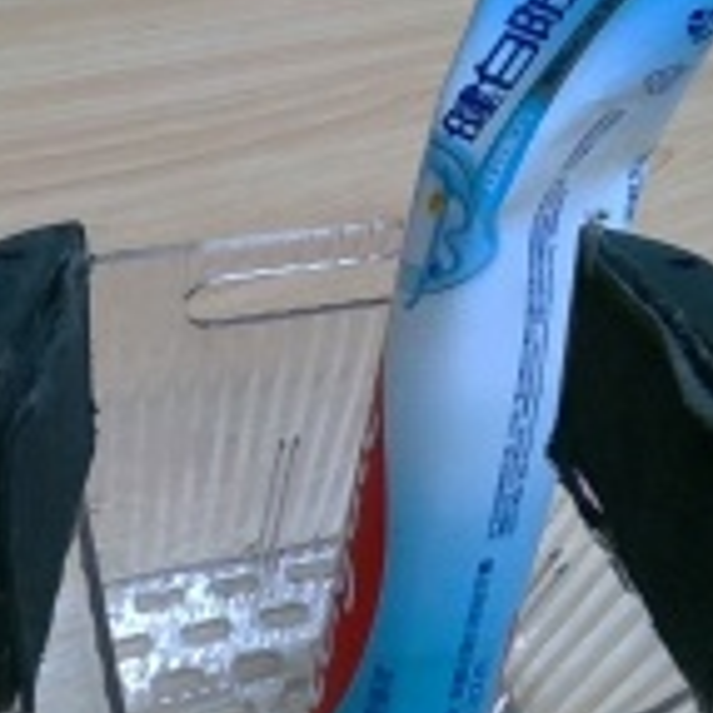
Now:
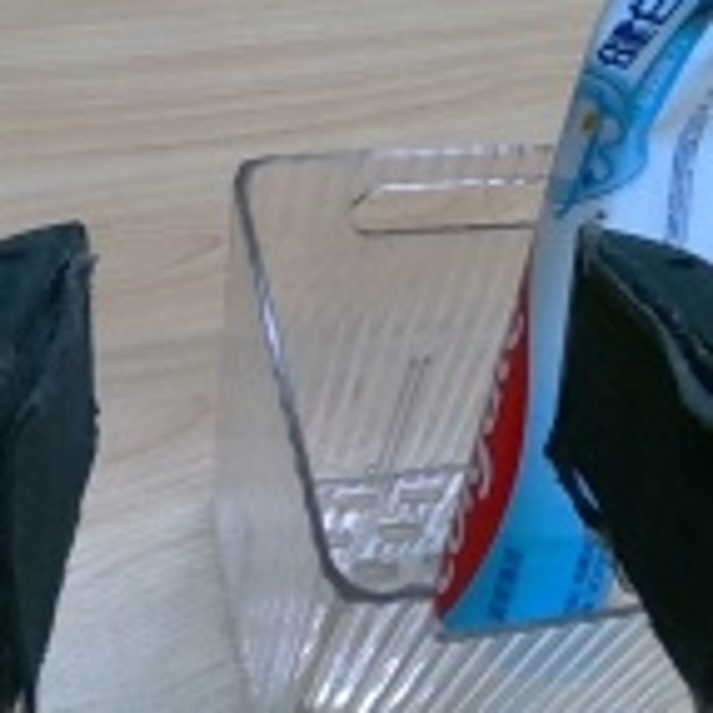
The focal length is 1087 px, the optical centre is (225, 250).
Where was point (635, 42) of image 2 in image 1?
[481, 110]
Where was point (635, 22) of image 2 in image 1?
[481, 86]
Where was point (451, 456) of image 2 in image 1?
[338, 527]
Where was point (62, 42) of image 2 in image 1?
out of view
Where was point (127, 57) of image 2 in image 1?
out of view
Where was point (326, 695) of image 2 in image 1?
out of view
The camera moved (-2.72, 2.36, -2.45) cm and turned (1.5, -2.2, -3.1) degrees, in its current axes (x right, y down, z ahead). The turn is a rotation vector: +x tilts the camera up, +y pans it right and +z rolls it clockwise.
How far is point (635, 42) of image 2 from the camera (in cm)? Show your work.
In image 1: (481, 110)
Lens distortion: small
Without the rotation = (481, 110) rotated by (-1.5, 2.2, 3.1) degrees = (531, 153)
Parallax in y = 153 − 42 = 111 px
Pixels from centre = 153 − 250 = -97 px
Depth = (focal length × move down − pixels from centre × move ahead) / parallax = (1087 × 2.36 − (-97) × (-2.45)) / 111 = (2565.32 − 237.65) / 111 = 2327.67 / 111 = 21.0 cm
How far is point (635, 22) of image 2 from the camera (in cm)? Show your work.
In image 1: (481, 86)
Lens distortion: small
Without the rotation = (481, 86) rotated by (-1.5, 2.2, 3.1) degrees = (532, 129)
Parallax in y = 129 − 22 = 107 px
Pixels from centre = 129 − 250 = -121 px
Depth = (focal length × move down − pixels from centre × move ahead) / parallax = (1087 × 2.36 − (-121) × (-2.45)) / 107 = (2565.32 − 296.45) / 107 = 2268.87 / 107 = 21.2 cm
